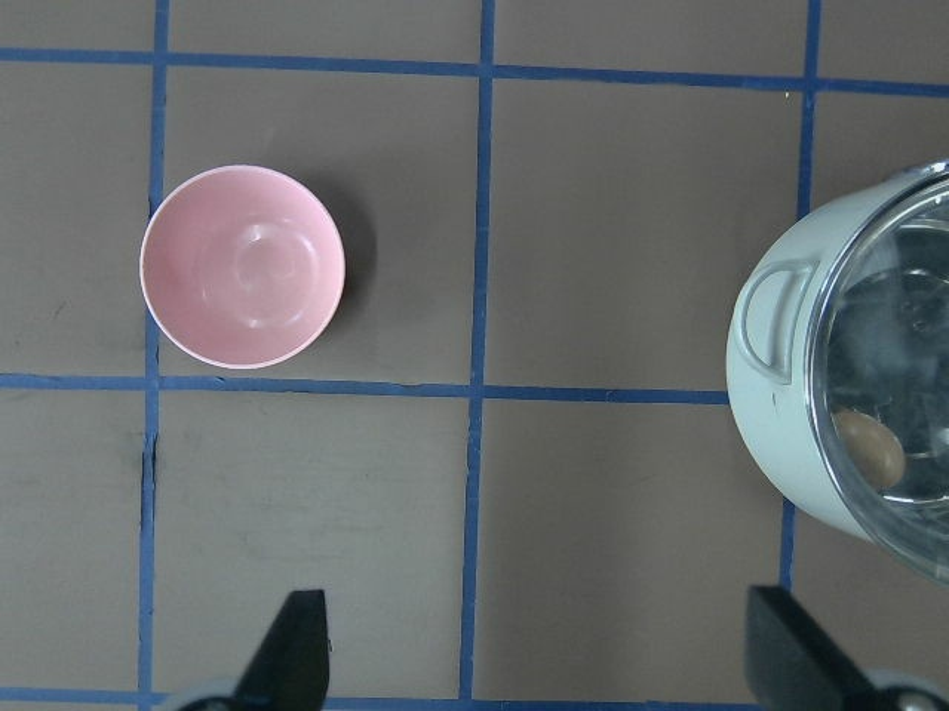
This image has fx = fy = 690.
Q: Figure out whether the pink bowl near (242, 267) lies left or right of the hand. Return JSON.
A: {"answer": "left"}
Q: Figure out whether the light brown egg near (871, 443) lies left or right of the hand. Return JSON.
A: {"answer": "right"}
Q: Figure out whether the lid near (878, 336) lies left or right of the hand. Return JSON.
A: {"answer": "right"}
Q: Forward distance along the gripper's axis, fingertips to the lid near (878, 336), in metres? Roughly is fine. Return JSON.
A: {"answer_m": 0.33}
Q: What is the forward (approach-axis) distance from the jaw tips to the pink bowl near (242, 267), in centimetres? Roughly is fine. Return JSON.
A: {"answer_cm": 35}
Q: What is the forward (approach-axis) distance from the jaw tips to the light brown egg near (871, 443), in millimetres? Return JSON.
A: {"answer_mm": 285}
